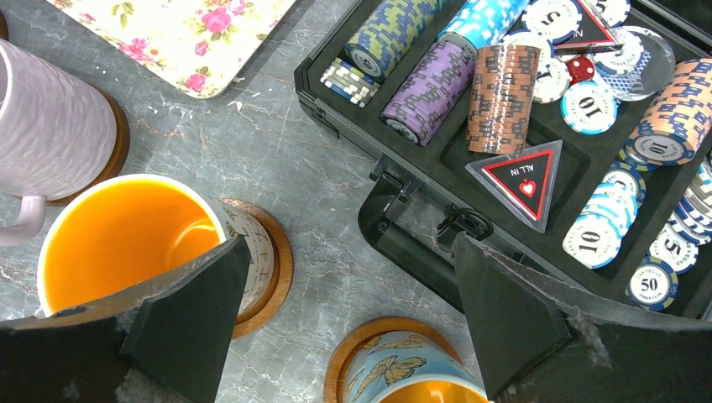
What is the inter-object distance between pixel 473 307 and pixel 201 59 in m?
0.307

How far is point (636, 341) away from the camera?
5.4 cm

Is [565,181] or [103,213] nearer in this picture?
[103,213]

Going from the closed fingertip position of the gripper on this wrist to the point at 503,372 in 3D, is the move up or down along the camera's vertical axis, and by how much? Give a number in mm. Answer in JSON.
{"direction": "down", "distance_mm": 31}

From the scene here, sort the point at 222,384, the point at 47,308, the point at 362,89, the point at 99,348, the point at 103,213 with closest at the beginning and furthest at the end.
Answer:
the point at 99,348 → the point at 47,308 → the point at 103,213 → the point at 362,89 → the point at 222,384

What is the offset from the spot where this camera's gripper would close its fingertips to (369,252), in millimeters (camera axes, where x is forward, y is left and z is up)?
(147, -14, -24)

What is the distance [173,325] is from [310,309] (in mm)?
210

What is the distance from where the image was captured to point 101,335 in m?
0.062

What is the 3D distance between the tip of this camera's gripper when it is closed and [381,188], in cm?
12.1

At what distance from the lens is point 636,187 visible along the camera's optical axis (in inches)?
10.54

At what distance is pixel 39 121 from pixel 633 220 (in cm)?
40.8

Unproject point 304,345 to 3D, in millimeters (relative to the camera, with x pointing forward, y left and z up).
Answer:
(285, 39, -112)

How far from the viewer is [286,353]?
0.931ft

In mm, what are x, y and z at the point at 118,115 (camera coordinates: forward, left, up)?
(301, 197, 73)

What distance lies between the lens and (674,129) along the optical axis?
240 millimetres

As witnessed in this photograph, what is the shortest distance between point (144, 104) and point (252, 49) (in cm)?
10.5

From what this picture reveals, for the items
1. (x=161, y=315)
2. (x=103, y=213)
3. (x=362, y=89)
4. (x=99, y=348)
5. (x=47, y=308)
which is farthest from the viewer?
(x=362, y=89)

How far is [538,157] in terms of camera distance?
10.20 inches

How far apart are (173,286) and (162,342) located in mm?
14

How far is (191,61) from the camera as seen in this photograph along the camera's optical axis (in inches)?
12.49

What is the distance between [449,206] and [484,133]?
5.5 cm

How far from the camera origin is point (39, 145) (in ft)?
0.766

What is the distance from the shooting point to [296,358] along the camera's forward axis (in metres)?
0.283

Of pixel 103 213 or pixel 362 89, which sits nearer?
pixel 103 213

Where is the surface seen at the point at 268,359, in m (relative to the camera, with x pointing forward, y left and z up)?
(0.283, 0.067, -0.123)

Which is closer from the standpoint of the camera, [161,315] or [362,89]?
[161,315]

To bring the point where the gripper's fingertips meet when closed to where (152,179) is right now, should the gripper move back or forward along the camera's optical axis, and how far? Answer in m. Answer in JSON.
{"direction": "forward", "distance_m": 0.022}
